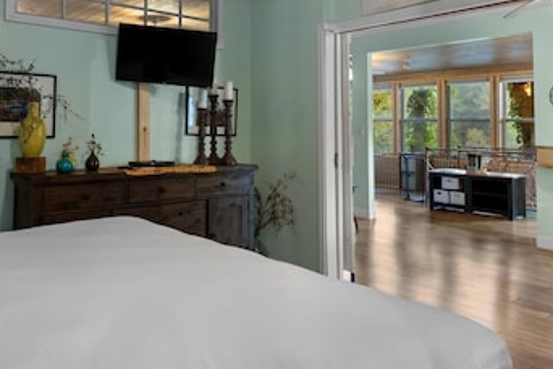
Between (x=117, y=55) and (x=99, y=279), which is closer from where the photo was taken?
(x=99, y=279)

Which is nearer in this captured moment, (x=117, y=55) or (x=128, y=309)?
(x=128, y=309)

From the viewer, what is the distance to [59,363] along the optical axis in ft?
2.55

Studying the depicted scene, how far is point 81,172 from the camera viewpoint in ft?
9.55

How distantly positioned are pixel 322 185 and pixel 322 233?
14.9 inches

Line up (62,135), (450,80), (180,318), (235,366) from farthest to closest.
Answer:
1. (450,80)
2. (62,135)
3. (180,318)
4. (235,366)

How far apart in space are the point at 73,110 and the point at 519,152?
7.61 m

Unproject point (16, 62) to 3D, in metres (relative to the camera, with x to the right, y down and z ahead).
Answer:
(-1.66, -0.79, 2.83)

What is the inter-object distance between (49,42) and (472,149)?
7783 mm

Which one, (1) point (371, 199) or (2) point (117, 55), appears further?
(1) point (371, 199)

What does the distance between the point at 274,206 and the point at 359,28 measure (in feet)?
5.32

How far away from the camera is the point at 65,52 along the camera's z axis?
302cm

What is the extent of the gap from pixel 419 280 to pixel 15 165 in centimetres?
313

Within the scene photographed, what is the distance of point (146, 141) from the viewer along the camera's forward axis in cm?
342

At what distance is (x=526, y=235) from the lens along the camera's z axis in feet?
19.3

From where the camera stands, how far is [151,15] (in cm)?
350

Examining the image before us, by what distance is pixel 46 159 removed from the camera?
290cm

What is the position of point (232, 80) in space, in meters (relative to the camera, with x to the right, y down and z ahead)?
(-0.39, -0.92, 3.95)

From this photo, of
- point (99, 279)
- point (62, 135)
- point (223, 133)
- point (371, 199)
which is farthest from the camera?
point (371, 199)

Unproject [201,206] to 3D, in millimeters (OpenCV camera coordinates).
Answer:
(-542, 145, 3300)

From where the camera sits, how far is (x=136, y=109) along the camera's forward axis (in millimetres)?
3388

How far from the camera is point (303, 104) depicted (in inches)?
146

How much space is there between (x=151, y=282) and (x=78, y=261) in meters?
0.32
